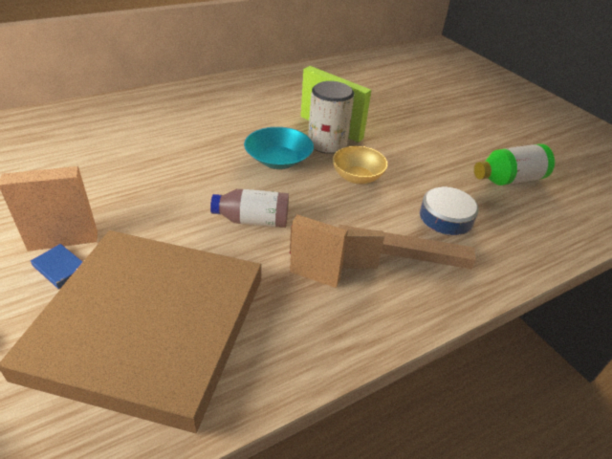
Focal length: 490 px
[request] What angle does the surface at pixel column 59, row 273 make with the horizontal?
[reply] 0°
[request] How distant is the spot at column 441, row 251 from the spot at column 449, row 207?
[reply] 8.6 cm
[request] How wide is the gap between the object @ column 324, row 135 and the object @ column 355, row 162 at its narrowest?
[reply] 2.8 cm
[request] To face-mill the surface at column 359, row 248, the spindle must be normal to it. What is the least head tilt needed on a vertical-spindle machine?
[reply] 90°
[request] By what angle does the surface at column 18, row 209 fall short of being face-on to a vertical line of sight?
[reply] 90°
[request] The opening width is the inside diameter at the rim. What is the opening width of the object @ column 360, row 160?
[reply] 8.9 cm
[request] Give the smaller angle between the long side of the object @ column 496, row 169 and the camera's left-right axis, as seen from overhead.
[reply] 18°
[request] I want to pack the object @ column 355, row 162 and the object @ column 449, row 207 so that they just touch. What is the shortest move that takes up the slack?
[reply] 8.0 cm
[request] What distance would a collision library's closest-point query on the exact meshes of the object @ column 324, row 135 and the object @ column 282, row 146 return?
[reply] 1.1 cm
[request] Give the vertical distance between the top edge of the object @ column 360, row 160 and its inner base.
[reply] 2.9 cm
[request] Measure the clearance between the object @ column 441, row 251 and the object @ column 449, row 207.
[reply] 3.5 cm
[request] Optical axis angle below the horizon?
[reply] 42°
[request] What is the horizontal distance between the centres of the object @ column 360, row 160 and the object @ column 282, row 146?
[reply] 14.4 cm
